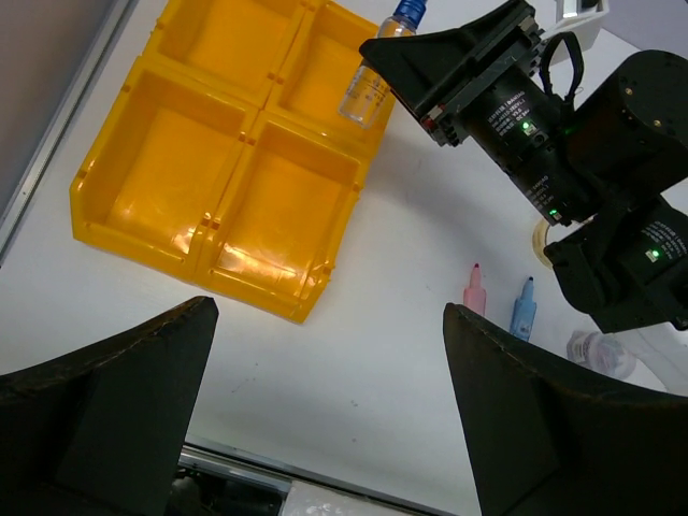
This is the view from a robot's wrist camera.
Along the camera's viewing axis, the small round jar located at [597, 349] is 0.509 metres out.
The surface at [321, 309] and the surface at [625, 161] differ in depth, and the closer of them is the surface at [625, 161].
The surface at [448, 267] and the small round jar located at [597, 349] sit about 0.206 metres from each other.
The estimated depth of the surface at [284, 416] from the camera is 0.459 metres.
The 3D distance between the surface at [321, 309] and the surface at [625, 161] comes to 0.322 metres.
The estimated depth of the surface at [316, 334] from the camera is 0.476 metres.
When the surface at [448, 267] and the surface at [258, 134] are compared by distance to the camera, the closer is the surface at [258, 134].
